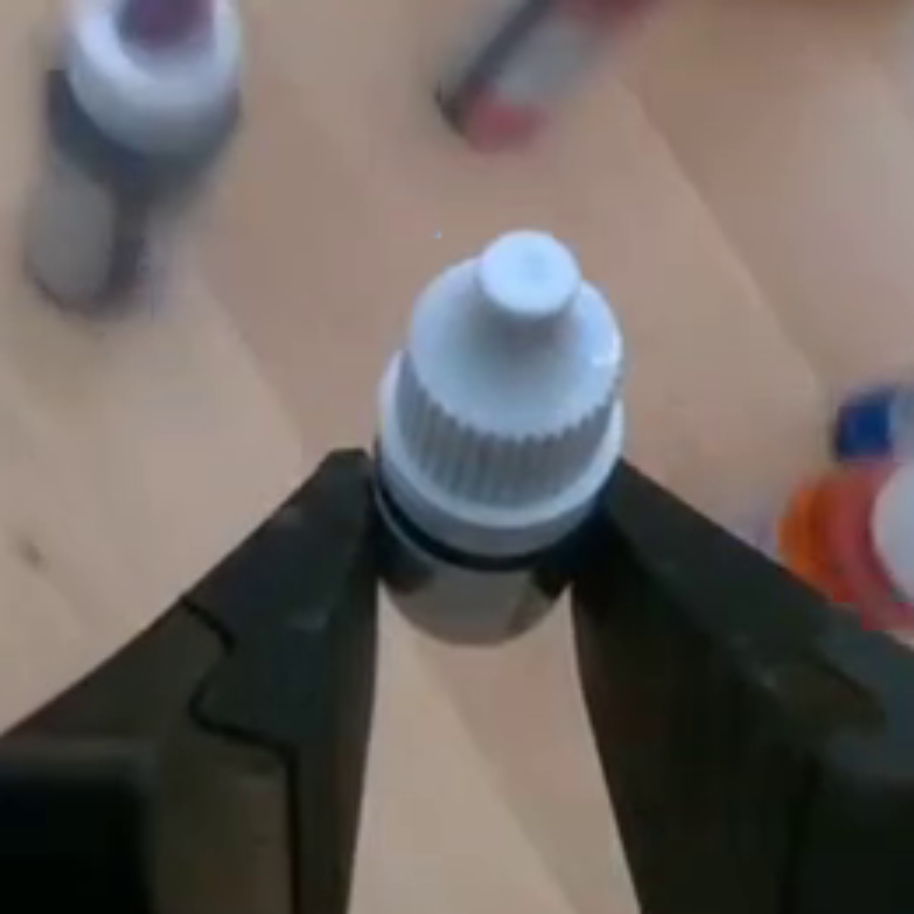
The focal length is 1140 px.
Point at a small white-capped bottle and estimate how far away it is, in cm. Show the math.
Position in the image: (499, 390)
Edges: (379, 437), (621, 437)
Apparent size = 621 - 379 = 242 px
Physical size ~ 1.9 cm
Depth = focal length * physical size / apparent size = 1140 * 1.9 / 242 = 9.0 cm
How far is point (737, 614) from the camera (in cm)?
7.1
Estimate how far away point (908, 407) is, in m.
0.292
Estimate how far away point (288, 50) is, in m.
0.298
